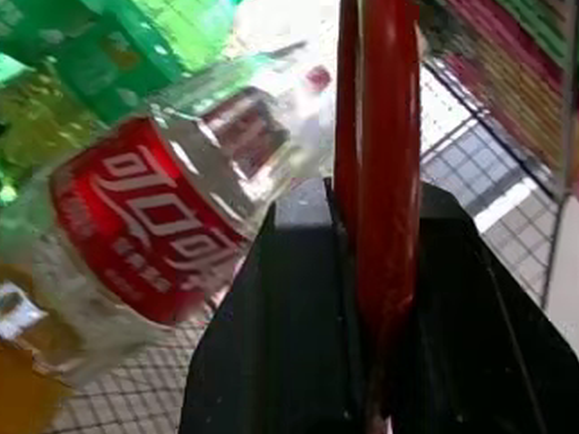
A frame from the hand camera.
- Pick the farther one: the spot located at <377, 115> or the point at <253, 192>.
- the point at <253, 192>
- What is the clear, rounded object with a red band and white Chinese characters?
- It is a Coca-Cola bottle.
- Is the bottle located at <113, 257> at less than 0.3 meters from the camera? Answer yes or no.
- yes
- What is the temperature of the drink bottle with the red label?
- The photo can't show how warm or cold the bottle is.
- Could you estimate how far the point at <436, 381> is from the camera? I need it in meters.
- 0.063 meters
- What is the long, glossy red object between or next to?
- The black gripper fingers
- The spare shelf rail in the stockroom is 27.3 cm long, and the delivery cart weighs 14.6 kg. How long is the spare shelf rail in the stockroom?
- 27.3 cm
